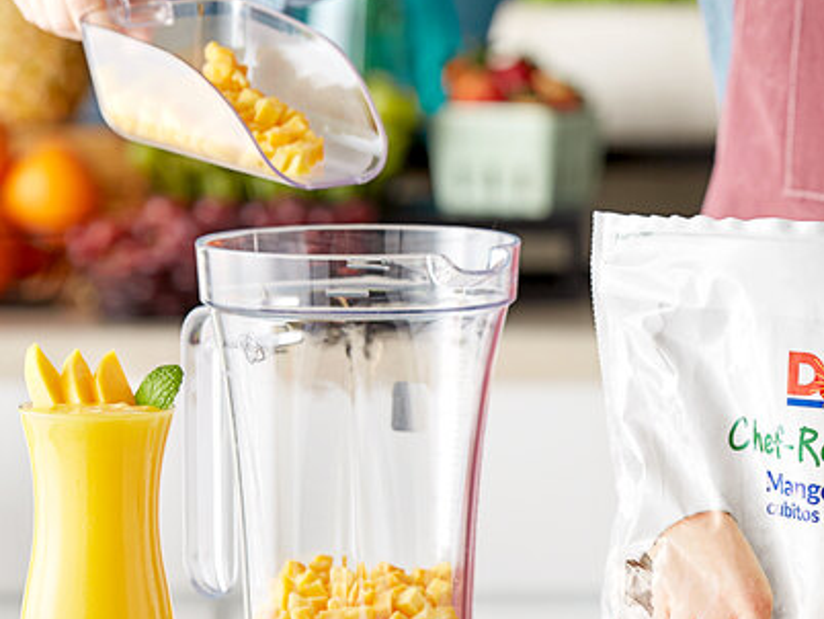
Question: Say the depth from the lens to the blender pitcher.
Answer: Estimated at 1.30 meters.

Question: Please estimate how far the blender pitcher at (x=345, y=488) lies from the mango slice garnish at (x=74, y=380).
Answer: Roughly 0.12 meters in a straight line.

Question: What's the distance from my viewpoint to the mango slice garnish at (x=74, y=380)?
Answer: Somewhere near 1.27 meters.

